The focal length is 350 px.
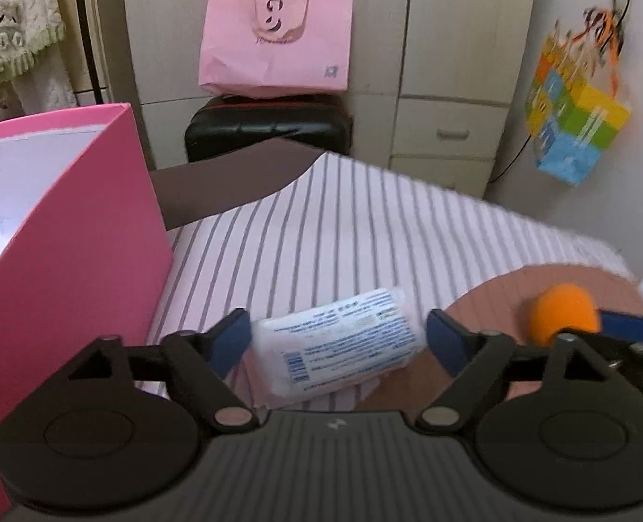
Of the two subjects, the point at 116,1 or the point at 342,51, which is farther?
the point at 116,1

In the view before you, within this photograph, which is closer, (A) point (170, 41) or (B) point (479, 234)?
(B) point (479, 234)

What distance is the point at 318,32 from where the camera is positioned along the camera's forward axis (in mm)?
592

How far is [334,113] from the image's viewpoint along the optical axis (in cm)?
68.4

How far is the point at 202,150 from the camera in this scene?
0.68 metres

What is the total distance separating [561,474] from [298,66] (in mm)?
721

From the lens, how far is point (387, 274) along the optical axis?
0.22 meters

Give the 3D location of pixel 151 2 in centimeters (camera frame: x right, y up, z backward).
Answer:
(-41.2, 59.6, -59.2)

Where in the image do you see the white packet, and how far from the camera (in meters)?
(338, 342), 0.145 meters

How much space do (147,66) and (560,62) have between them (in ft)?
3.07

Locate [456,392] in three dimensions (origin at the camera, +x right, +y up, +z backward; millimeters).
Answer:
(29, -29, -70)

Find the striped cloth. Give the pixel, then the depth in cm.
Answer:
[330, 224], 25.0 cm

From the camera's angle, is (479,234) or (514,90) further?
(514,90)

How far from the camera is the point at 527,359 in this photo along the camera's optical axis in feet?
0.28

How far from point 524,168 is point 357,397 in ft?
3.02

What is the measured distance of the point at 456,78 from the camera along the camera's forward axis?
777 mm

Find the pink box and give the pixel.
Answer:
[61, 248]

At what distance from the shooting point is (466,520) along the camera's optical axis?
0.118ft

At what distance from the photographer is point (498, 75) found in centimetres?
76.4

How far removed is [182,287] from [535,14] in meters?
1.02
